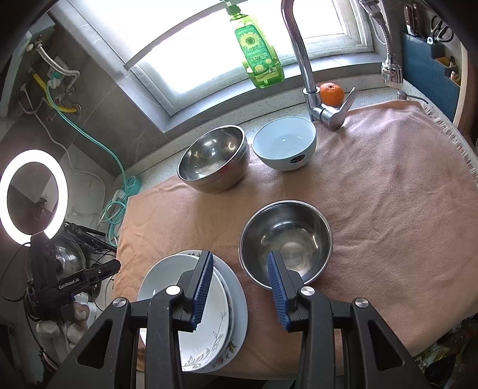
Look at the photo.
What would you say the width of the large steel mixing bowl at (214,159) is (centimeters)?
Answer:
12.5 cm
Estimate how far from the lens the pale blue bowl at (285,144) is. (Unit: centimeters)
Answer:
30.8 cm
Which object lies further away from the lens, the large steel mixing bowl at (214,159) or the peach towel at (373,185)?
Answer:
the large steel mixing bowl
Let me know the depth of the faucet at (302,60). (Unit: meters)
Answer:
0.238 m
